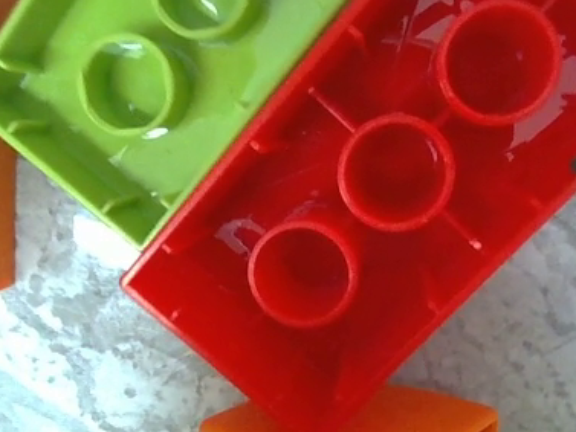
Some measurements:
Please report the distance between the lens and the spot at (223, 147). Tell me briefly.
Its depth is about 8.1 cm.
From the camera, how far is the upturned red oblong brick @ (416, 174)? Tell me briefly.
The upturned red oblong brick @ (416, 174) sits about 7.3 cm away.
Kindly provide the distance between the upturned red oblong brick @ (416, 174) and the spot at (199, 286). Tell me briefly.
Around 3.2 cm, point to point.
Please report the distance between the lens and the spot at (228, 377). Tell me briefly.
It's about 7.4 cm away.
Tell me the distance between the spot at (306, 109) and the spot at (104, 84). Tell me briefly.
Roughly 2.7 cm in a straight line.
